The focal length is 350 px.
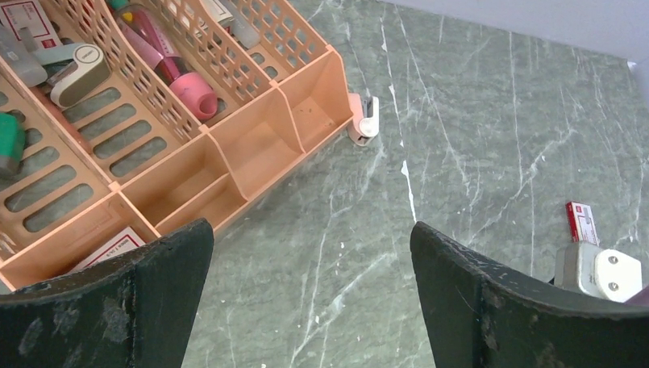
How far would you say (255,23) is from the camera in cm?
41.4

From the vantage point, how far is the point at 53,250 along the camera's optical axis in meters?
0.24

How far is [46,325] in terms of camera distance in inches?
2.36

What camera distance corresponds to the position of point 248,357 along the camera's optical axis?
0.32m

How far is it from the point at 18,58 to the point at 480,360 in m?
0.40

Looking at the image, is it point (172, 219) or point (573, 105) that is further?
point (573, 105)

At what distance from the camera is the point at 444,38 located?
1.852 feet

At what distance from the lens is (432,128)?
0.49 metres

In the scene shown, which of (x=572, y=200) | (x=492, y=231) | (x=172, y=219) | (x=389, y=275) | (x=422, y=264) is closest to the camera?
(x=422, y=264)

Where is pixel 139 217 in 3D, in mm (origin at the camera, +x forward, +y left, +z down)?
(250, 133, 24)

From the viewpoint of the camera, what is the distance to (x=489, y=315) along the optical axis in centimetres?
7.7

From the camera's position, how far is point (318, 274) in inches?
14.54

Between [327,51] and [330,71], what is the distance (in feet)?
0.09

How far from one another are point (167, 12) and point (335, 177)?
10.24 inches

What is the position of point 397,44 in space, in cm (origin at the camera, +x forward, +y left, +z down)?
(52.3, -11.1, -21.0)

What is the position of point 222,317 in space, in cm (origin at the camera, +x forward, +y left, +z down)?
(32.6, 9.6, 12.6)

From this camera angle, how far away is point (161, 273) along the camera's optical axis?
102mm

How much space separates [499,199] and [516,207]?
0.099 feet

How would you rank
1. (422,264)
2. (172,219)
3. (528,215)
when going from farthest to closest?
(528,215) > (172,219) > (422,264)

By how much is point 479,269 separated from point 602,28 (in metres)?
0.81

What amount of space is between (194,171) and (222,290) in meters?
0.12

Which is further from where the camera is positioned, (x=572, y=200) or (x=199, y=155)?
(x=572, y=200)

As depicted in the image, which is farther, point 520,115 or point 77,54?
point 520,115
